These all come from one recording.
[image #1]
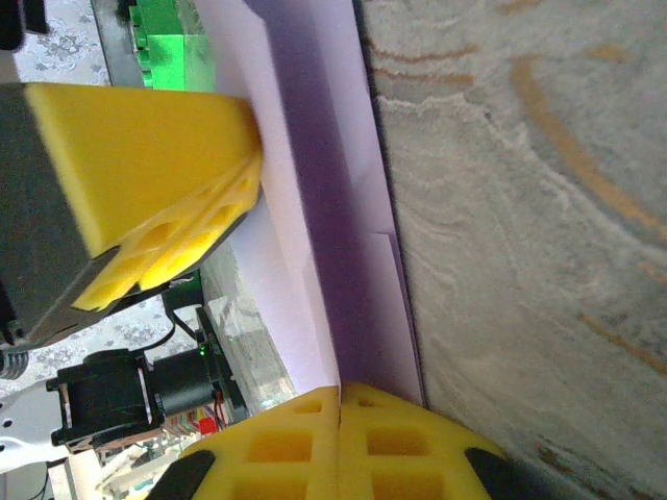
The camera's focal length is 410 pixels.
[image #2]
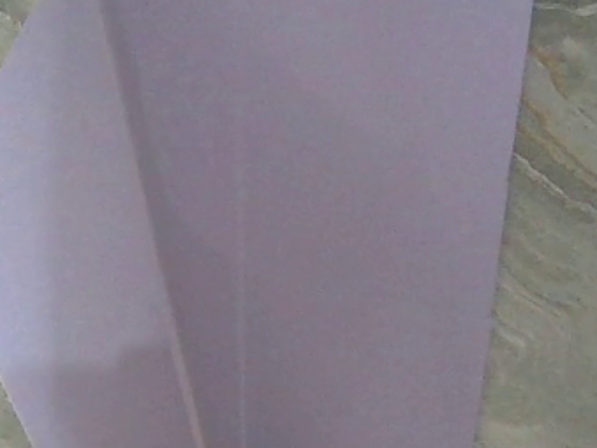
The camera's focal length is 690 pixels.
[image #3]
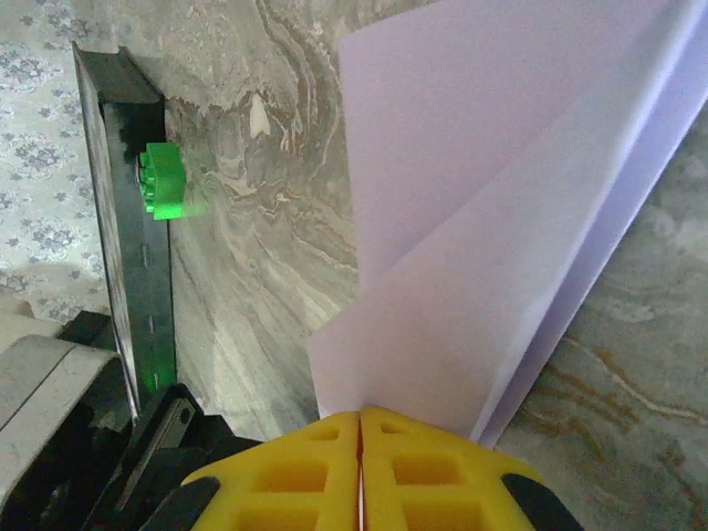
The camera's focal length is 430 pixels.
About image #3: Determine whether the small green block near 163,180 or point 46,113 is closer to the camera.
the small green block near 163,180
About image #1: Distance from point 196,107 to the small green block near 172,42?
180 millimetres
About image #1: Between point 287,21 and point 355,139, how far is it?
27 millimetres
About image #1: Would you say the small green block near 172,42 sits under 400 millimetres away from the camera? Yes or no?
yes
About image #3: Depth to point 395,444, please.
73 millimetres
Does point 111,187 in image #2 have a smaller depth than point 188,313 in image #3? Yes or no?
yes
